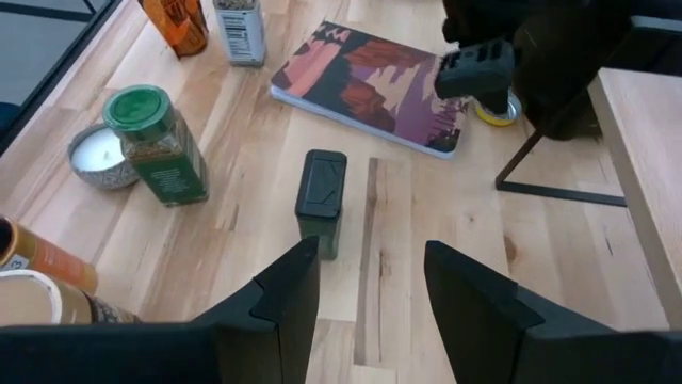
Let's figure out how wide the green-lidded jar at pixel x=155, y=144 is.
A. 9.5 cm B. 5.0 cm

B. 5.0 cm

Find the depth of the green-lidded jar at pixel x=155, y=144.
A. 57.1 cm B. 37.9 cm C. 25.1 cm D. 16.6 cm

C. 25.1 cm

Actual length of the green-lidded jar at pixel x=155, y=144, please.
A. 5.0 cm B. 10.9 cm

B. 10.9 cm

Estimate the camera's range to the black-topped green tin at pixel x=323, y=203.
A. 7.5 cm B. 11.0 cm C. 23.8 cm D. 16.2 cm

C. 23.8 cm

